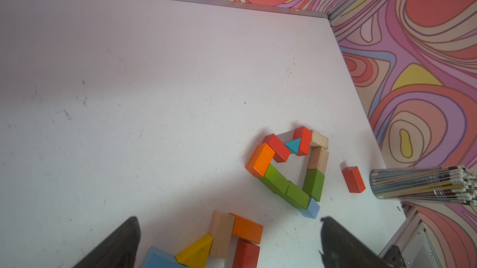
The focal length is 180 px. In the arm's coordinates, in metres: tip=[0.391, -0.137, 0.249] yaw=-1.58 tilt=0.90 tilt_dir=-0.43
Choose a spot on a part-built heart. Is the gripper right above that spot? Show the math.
Part-built heart: at (276, 181)
Spot straight below the gripper: (161, 202)
Offset right in the picture ~ 0.215 m
Offset up in the picture ~ 0.032 m
Picture right, in the arm's axes = (cos(yaw), sin(yaw)) = (cos(-1.58), sin(-1.58)) = (-0.009, -1.000)
Picture up, in the arm's axes = (-sin(yaw), cos(yaw)) = (1.000, -0.009)
Move = offset right * picture right + offset up * picture up = 0.215 * (-0.009, -1.000) + 0.032 * (1.000, -0.009) = (0.030, -0.215) m
Goal = tip + move = (0.391, -0.137) + (0.030, -0.215) = (0.421, -0.352) m
Length of the move = sqrt(0.030**2 + (-0.215)**2) = 0.217 m
Lined up (within 0.02 m)? 0.217 >= 0.02, so no
